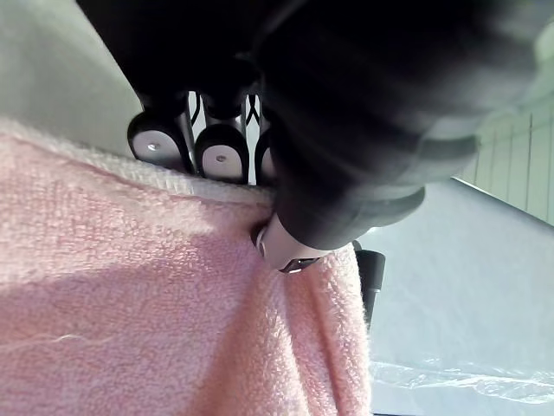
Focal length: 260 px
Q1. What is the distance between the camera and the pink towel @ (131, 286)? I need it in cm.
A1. 10.8 centimetres

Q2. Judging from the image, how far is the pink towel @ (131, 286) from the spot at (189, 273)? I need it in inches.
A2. 0.9 inches

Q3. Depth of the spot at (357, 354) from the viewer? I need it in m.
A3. 0.119 metres

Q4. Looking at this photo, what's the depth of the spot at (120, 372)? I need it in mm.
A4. 108 millimetres

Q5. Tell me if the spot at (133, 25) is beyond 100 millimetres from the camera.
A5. No

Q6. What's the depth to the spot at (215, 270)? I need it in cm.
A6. 11.4 centimetres

